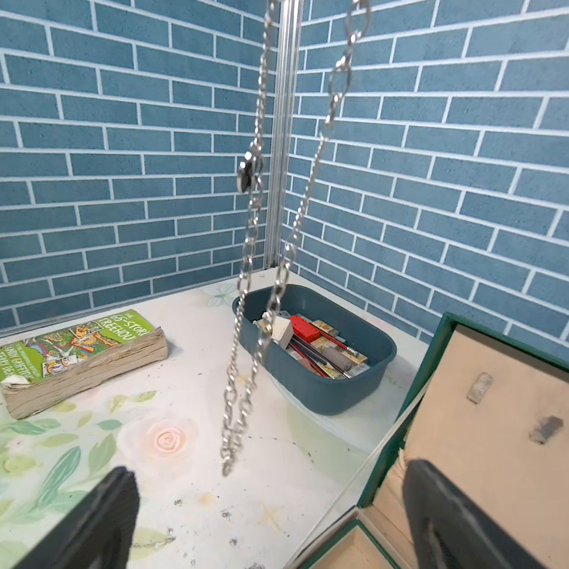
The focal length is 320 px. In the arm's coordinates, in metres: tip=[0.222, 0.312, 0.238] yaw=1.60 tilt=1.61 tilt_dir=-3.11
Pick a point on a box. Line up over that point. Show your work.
Box: at (541, 469)
Going straight down, the gripper lands: below the image
Gap right in the image ~ 0.189 m
Gap up in the image ~ 0.084 m
Image right, in the arm's axes = (cos(yaw), sin(yaw)) = (cos(1.60), sin(1.60)) = (-0.029, 1.000)
Image up, in the arm's axes = (-sin(yaw), cos(yaw)) = (-1.000, -0.029)
Move = gap right * image right + gap up * image up = 0.189 * (-0.029, 1.000) + 0.084 * (-1.000, -0.029) = (-0.089, 0.187) m
Target = tip + move = (0.222, 0.312) + (-0.089, 0.187) = (0.133, 0.499) m
Distance to move = sqrt((-0.089)**2 + 0.187**2) = 0.207 m
Already lined up (within 0.02 m)? 0.207 >= 0.02, so no
